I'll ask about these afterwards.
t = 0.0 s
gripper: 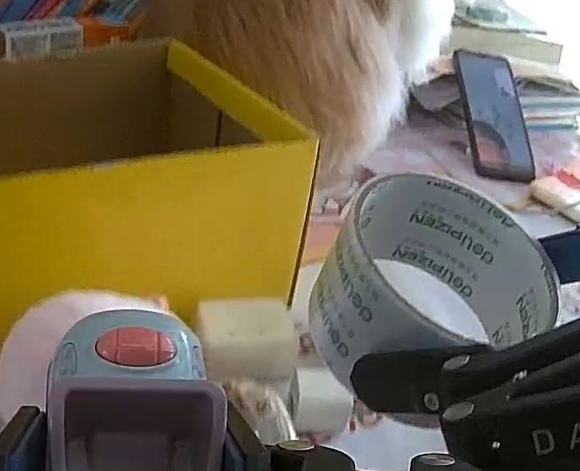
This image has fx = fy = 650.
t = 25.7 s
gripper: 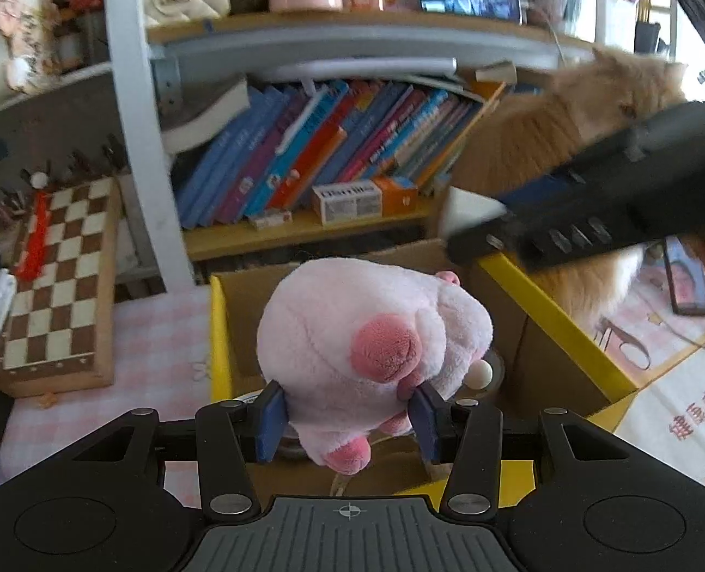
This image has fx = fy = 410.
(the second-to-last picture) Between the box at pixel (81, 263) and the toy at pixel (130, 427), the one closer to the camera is the toy.
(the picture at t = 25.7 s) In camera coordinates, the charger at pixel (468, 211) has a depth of nineteen centimetres.
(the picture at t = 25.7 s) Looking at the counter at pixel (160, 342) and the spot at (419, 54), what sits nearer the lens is the counter at pixel (160, 342).
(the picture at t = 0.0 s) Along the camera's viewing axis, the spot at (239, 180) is thirty-three centimetres out.
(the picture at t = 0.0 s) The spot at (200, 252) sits thirty-four centimetres from the camera.
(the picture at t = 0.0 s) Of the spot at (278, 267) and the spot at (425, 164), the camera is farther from the spot at (425, 164).
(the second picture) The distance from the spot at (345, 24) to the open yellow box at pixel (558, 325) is forty-seven centimetres.
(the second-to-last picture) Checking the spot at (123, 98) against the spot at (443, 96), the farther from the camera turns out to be the spot at (443, 96).
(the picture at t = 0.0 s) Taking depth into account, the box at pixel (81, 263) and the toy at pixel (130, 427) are twenty centimetres apart.
